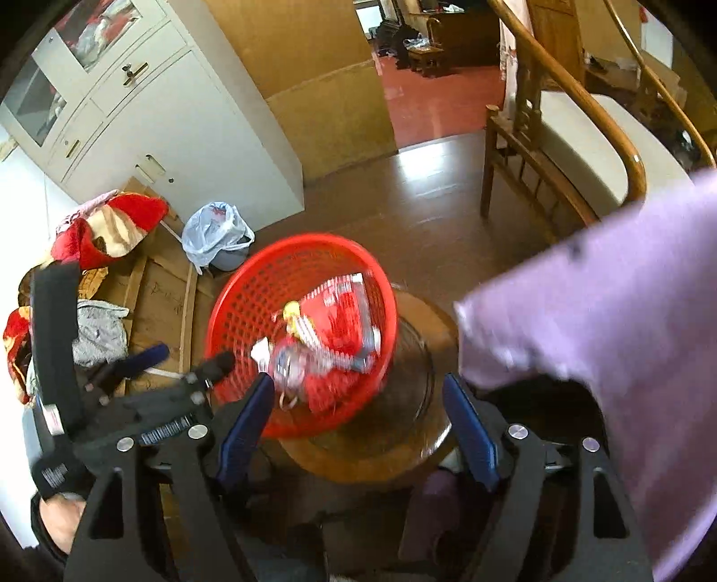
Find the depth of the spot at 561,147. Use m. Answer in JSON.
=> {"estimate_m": 0.377}
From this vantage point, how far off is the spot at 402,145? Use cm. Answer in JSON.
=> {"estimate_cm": 136.4}
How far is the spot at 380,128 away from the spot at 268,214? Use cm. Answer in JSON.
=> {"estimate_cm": 71.6}
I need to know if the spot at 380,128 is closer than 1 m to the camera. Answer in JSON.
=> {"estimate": false}
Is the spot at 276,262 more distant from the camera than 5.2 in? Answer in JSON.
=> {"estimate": true}
